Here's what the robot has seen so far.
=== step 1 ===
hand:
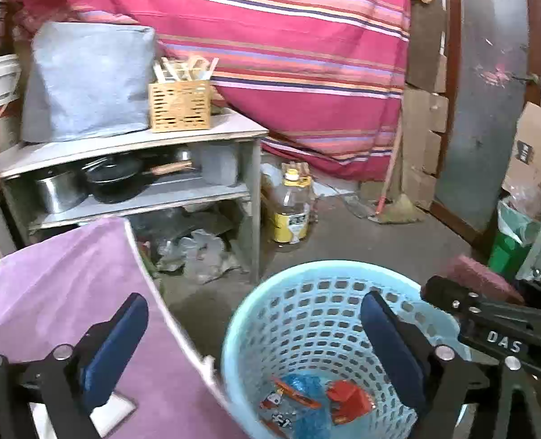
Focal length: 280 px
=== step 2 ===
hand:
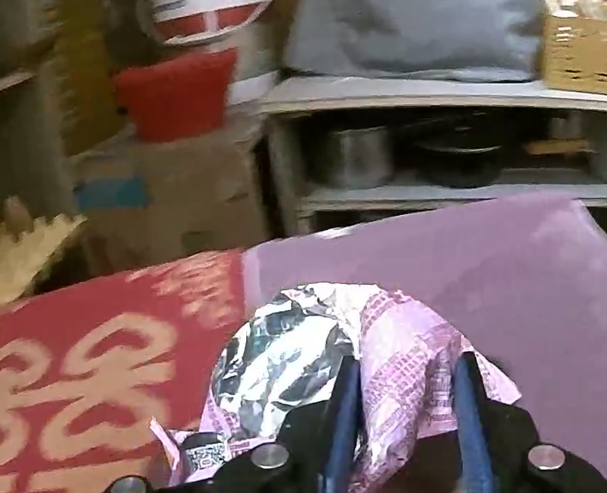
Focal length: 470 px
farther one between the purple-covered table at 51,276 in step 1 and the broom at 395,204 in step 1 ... The broom.
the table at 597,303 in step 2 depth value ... 11.8 inches.
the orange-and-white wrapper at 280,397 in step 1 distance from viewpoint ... 13.0 inches.
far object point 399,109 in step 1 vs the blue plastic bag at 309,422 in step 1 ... Point 399,109 in step 1.
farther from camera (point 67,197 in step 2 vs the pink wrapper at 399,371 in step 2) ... Point 67,197 in step 2.
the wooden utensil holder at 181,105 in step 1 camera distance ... 24.5 inches.
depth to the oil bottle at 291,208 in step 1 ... 42.9 inches.
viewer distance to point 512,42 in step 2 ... 26.8 inches.
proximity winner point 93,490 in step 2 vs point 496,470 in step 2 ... Point 496,470 in step 2.
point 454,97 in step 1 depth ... 45.9 inches.
